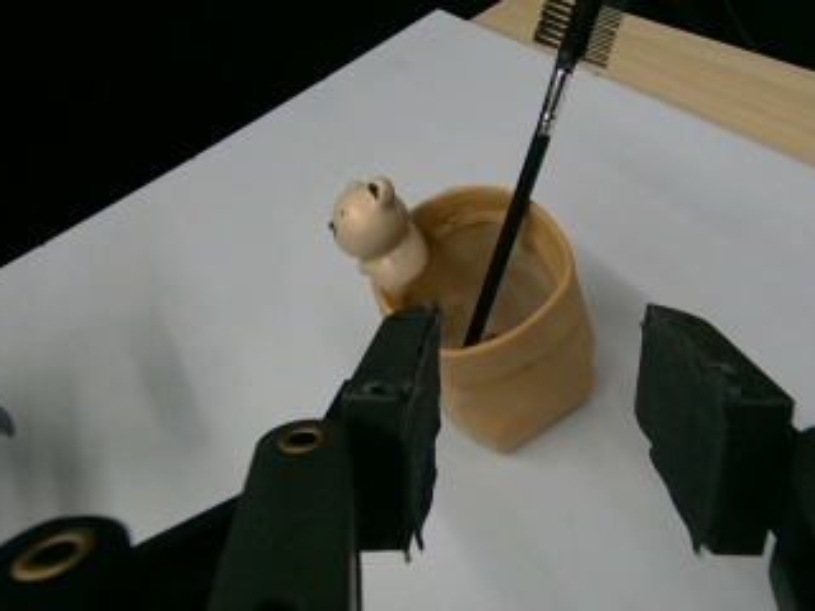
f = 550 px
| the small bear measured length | 3.7 centimetres |
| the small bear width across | 2.3 centimetres |
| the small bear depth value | 18.3 centimetres |
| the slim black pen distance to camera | 17.2 centimetres |
